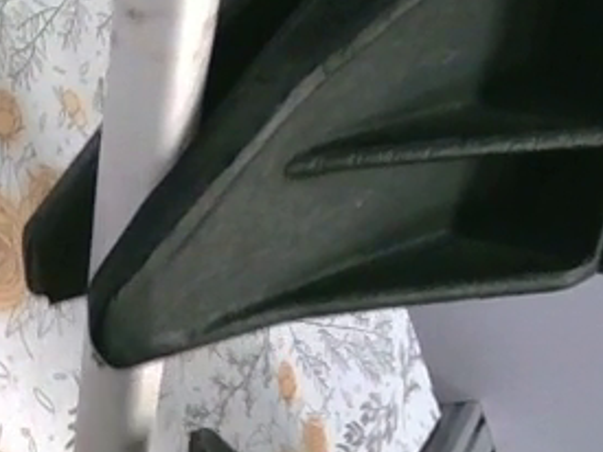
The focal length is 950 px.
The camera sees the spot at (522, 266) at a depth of 15.2 cm.
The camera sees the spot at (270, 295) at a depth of 13.8 cm.
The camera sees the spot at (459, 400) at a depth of 77.9 cm.
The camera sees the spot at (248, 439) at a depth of 45.5 cm.
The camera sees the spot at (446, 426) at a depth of 74.4 cm.
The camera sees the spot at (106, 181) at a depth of 12.3 cm.
